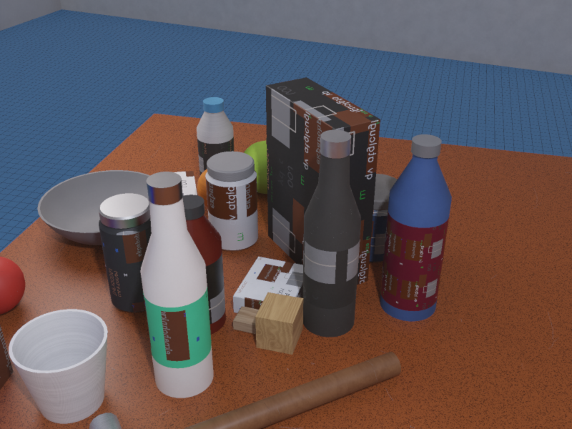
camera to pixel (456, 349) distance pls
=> 737 millimeters.
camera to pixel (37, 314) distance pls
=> 787 millimeters.
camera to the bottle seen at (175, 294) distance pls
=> 610 millimeters.
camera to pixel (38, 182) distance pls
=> 2778 millimeters.
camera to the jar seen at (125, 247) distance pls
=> 737 millimeters.
